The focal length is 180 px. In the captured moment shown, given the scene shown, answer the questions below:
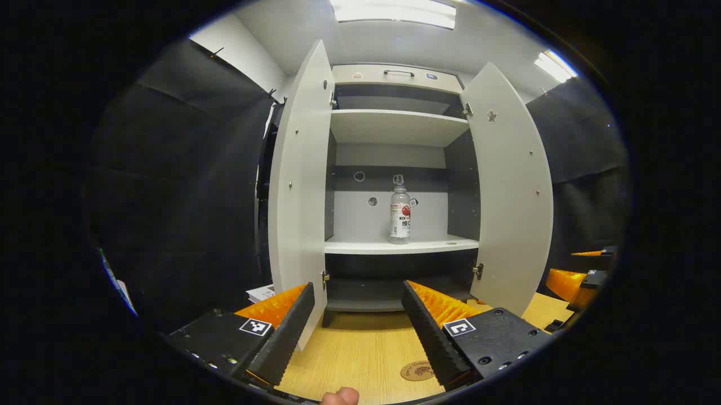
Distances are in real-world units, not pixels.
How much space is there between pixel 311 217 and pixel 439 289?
0.506 m

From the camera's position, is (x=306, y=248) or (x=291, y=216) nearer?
(x=291, y=216)

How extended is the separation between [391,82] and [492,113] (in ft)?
1.133

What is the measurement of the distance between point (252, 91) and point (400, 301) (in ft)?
4.535

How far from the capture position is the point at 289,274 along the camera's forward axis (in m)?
0.213

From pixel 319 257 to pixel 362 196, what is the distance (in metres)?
0.383

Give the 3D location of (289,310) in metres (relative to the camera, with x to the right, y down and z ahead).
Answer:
(-0.048, 0.081, 0.095)

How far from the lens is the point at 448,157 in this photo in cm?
67.4

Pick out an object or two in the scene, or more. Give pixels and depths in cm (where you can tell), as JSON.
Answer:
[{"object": "coaster", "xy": [417, 370]}, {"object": "table", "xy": [360, 349]}, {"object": "bottle", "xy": [399, 214], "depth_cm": 50.6}]

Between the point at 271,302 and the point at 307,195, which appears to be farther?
the point at 307,195

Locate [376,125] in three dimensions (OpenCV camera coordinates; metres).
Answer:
(0.055, -0.302, 0.546)

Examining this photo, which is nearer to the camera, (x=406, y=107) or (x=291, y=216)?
(x=291, y=216)

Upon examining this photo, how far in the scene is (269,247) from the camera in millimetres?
191

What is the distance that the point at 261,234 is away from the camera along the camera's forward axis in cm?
90.1

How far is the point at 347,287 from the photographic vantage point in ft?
1.855

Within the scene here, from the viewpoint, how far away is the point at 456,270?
557 mm

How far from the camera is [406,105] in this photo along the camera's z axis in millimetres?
598

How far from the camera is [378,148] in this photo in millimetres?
707
